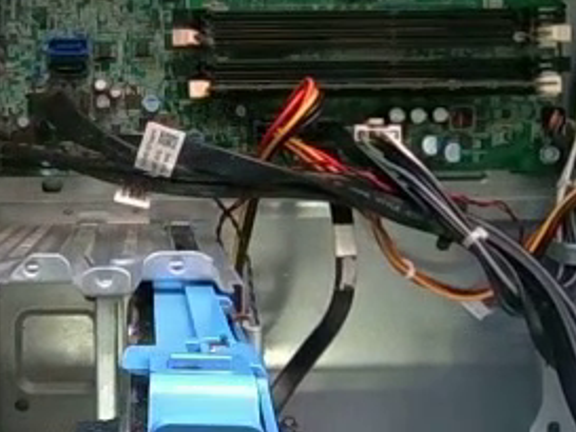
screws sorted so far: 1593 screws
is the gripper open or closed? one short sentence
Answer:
i can't tell, since no gripper is visible in the photo.
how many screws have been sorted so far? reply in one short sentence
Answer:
1593 screws have been sorted so far.
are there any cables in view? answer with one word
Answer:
yes
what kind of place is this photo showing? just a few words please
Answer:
inside a desktop computer case
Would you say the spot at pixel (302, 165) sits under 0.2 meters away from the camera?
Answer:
No
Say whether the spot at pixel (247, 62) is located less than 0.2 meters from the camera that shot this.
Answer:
No
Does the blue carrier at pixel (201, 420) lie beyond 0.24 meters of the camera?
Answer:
No
